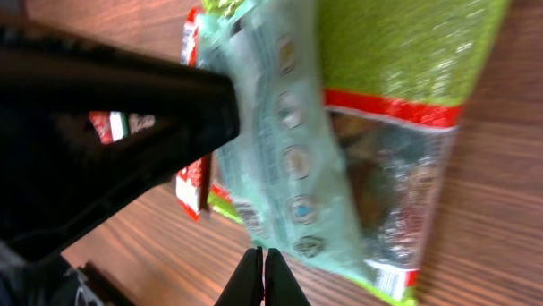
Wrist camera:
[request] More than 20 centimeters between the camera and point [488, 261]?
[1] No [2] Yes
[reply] [1]
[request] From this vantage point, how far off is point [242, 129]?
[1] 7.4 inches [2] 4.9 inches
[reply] [2]
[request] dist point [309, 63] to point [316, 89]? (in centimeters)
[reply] 1.0 centimeters.
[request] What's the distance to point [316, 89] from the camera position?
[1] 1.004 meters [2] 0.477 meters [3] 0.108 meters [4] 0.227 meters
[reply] [3]
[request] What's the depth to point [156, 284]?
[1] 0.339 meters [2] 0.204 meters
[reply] [1]
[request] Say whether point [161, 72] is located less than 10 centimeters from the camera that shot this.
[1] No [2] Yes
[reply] [2]
